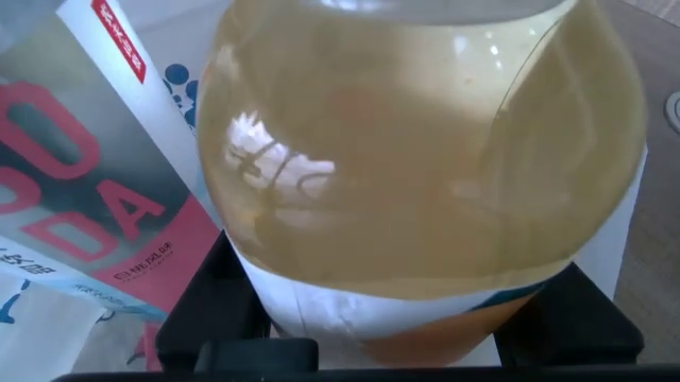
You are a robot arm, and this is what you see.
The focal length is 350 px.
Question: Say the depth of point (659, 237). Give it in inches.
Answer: 6.9in

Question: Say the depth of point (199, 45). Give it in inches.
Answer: 11.1in

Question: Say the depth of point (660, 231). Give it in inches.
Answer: 7.0in

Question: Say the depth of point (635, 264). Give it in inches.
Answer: 6.5in

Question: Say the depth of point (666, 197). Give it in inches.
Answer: 7.4in

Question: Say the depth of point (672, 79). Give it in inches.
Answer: 9.8in

